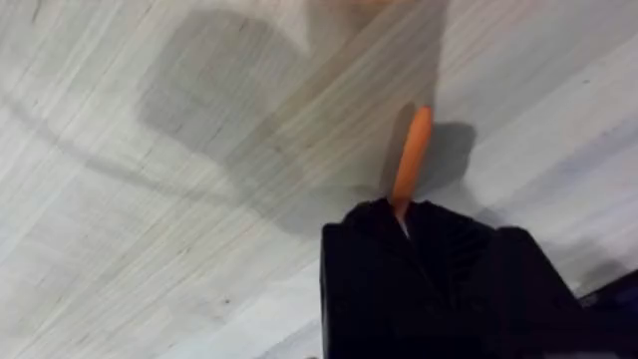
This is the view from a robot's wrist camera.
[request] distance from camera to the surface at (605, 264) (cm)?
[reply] 27.2 centimetres
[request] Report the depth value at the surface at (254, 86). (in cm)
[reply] 16.3 centimetres
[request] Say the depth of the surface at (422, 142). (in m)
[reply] 0.183 metres
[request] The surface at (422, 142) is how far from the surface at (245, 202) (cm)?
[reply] 10.0 centimetres
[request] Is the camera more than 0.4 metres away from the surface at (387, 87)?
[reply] no
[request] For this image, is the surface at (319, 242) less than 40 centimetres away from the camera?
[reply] yes
